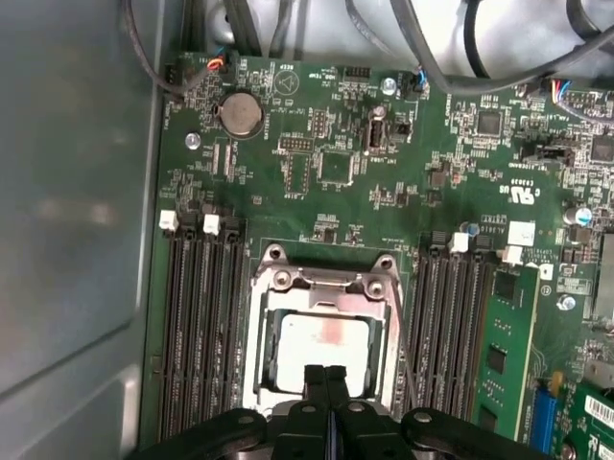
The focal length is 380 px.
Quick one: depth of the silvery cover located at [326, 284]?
18.6 cm.
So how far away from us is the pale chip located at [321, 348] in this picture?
18.5 cm.
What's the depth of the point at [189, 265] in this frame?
18.9 cm.
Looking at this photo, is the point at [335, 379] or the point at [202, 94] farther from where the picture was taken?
The point at [202, 94].
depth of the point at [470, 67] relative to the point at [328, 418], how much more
8.6 cm.
